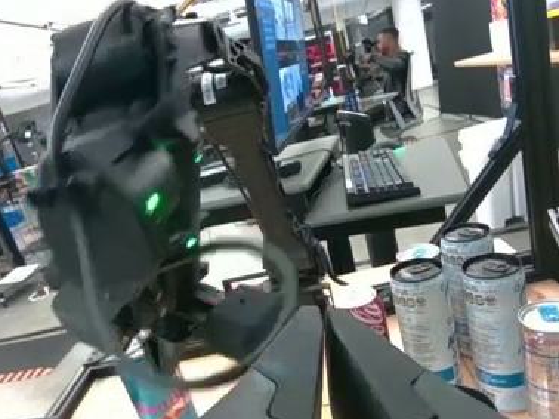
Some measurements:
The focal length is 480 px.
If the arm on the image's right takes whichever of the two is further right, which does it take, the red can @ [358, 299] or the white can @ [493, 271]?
the white can
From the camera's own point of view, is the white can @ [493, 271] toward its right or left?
right
